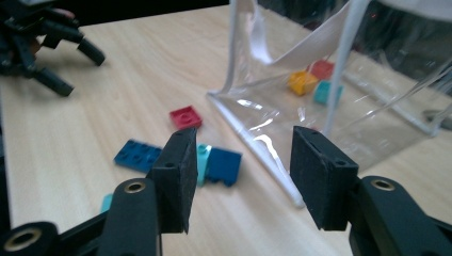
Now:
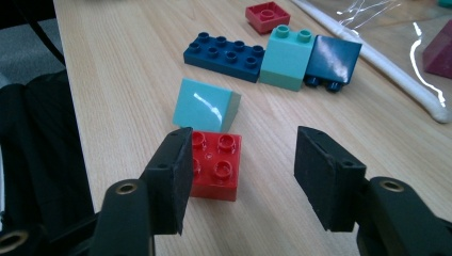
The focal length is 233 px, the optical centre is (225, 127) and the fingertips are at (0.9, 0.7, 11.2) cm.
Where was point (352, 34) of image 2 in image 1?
[249, 133]
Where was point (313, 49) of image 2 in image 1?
[209, 158]
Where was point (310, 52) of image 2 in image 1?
[207, 160]
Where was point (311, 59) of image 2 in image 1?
[208, 164]
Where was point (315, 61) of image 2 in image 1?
[211, 166]
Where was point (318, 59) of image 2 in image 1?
[213, 165]
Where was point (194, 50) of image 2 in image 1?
[122, 157]
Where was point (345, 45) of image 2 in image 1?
[231, 155]
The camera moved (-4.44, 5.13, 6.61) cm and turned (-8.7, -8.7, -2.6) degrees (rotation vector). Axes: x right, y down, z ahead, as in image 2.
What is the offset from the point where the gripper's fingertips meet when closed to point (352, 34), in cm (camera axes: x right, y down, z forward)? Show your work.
Same point in image 1: (249, 133)
Lens distortion: small
Corrected for the turn = (249, 133) rotated by (8.7, 8.7, 2.6) degrees = (286, 99)
Disparity in x = 286 - 352 = -66 px
Pixels from centre = 286 - 225 = 61 px
Depth = (focal length * move right - pixels from centre * move ahead) / disparity = (233 * (-4.44) - 61 * 6.61) / (-66) = (-1034.52 - 403.21) / (-66) = -1437.73 / (-66) = 21.8 cm
Right of the camera: about 12.0 cm
Down from the camera: about -8.8 cm
From the fingertips = (right, down, depth) - fingertips = (12.0, -8.8, 21.8) - (0.9, 0.7, 11.2) = (11.1, -9.5, 10.6) cm
Between the fingers? no
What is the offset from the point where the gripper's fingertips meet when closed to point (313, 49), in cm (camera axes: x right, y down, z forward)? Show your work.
Same point in image 1: (209, 158)
Lens distortion: small
Corrected for the turn = (209, 158) rotated by (8.7, 8.7, 2.6) degrees = (244, 122)
Disparity in y = 122 - 49 = 73 px
Pixels from centre = 122 - 127 = -5 px
Depth = (focal length * move down - pixels from centre * move ahead) / disparity = (233 * 5.13 - (-5) * 6.61) / 73 = (1195.29 - (-33.05)) / 73 = 1228.34 / 73 = 16.8 cm
Right of the camera = (x - centre x) * depth / focal length = (313 - 225) * 16.8 / 233 = 6.3 cm
Down from the camera = (y - centre y) * depth / focal length = (49 - 127) * 16.8 / 233 = -5.6 cm
From the fingertips = (right, down, depth) - fingertips = (6.3, -5.6, 16.8) - (0.9, 0.7, 11.2) = (5.4, -6.3, 5.6) cm
Between the fingers? no
